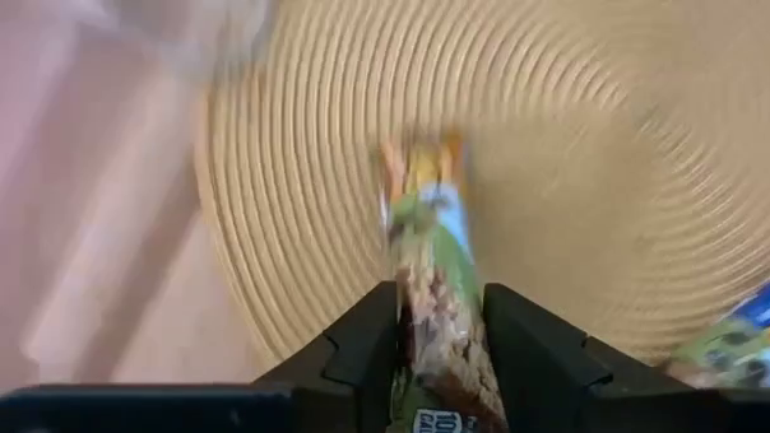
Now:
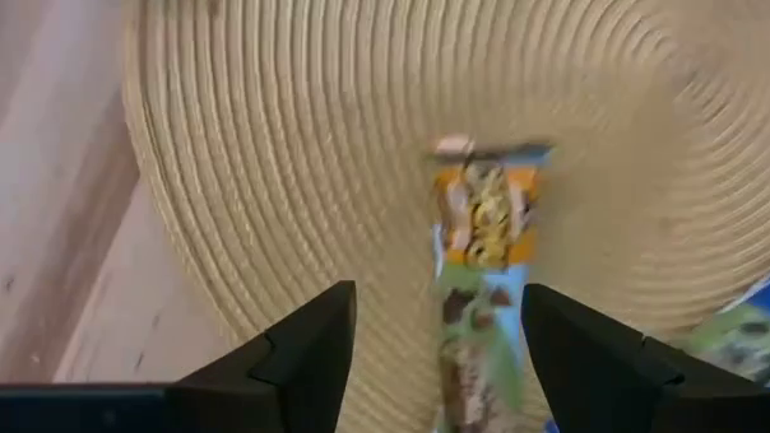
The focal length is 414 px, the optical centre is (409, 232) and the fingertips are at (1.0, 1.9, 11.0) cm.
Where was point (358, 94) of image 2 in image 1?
[367, 144]
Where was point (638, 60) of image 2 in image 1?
[597, 105]
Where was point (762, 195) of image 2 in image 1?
[735, 216]
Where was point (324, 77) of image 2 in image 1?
[341, 132]
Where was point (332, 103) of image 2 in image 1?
[346, 152]
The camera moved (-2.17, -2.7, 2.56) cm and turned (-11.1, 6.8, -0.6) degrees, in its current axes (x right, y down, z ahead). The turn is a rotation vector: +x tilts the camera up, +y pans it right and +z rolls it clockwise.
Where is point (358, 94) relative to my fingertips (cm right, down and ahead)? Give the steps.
In image 1: (367, 144)
Lens distortion: small
Corrected for the turn = (367, 144) rotated by (11.1, -6.8, 0.6) degrees = (313, 52)
Disparity in x = 313 - 358 = -45 px
Pixels from centre = 313 - 409 = -96 px
Depth = (focal length * move right - pixels from centre * move ahead) / disparity = (414 * (-2.17) - (-96) * 2.56) / (-45) = (-898.38 - (-245.76)) / (-45) = -652.62 / (-45) = 14.5 cm
Right of the camera = (x - centre x) * depth / focal length = (358 - 409) * 14.5 / 414 = -1.8 cm
Down from the camera = (y - centre y) * depth / focal length = (94 - 232) * 14.5 / 414 = -4.8 cm
From the fingertips = (right, down, depth) - fingertips = (-1.8, -4.8, 14.5) - (1.0, 1.9, 11.0) = (-2.8, -6.7, 3.5) cm
Between the fingers? no
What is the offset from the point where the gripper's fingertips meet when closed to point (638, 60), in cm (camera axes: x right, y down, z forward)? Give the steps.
In image 1: (597, 105)
Lens distortion: small
Corrected for the turn = (597, 105) rotated by (11.1, -6.8, 0.6) degrees = (555, 21)
Disparity in x = 555 - 638 = -83 px
Pixels from centre = 555 - 409 = 146 px
Depth = (focal length * move right - pixels from centre * move ahead) / disparity = (414 * (-2.17) - 146 * 2.56) / (-83) = (-898.38 - 373.76) / (-83) = -1272.14 / (-83) = 15.3 cm
Right of the camera = (x - centre x) * depth / focal length = (638 - 409) * 15.3 / 414 = 8.5 cm
Down from the camera = (y - centre y) * depth / focal length = (60 - 232) * 15.3 / 414 = -6.4 cm
From the fingertips = (right, down, depth) - fingertips = (8.5, -6.4, 15.3) - (1.0, 1.9, 11.0) = (7.5, -8.3, 4.3) cm
Between the fingers? no
